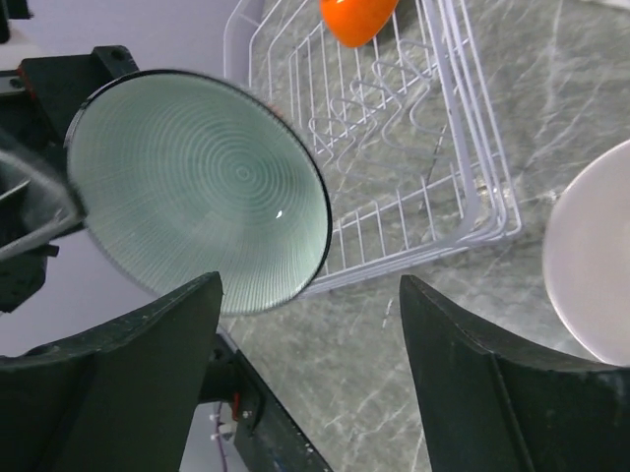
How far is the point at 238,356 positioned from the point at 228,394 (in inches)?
2.35

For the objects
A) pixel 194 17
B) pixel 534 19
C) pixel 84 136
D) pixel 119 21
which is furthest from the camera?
pixel 194 17

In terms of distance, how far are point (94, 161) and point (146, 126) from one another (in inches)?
1.07

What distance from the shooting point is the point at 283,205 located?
18.2 centimetres

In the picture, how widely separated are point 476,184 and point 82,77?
304 millimetres

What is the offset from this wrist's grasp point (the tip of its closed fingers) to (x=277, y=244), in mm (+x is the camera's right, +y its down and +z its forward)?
(-16, -13, 37)

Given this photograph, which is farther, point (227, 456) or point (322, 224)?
point (227, 456)

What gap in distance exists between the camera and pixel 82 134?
5.98 inches

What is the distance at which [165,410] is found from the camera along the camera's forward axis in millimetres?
99

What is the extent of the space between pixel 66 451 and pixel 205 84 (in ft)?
0.39

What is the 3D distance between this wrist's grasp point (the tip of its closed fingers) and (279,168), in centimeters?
5.5

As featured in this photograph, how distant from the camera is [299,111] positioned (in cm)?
57.8

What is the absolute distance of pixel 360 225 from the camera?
443 mm

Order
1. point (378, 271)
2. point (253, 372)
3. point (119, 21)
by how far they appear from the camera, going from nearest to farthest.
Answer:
point (378, 271) < point (253, 372) < point (119, 21)

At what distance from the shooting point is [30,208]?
18.2 centimetres

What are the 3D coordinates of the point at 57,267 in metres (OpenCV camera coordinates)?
(-0.490, 0.063, 0.710)

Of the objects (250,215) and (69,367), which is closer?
(69,367)

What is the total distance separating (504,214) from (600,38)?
0.451 ft

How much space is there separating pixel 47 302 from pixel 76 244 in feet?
0.39

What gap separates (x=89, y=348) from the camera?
0.248 ft

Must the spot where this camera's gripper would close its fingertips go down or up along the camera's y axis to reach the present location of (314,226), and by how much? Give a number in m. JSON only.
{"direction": "up", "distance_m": 0.022}

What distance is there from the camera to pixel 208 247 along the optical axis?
0.632 feet

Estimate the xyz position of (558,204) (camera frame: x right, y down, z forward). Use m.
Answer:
(0.124, -0.016, 0.201)

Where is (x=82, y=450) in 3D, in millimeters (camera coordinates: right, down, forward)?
(-44, 39, 69)

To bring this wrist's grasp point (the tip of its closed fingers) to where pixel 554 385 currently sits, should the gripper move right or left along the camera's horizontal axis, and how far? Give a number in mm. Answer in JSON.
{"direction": "right", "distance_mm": 35}

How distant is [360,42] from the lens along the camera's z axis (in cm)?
43.7

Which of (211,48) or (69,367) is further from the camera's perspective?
(211,48)
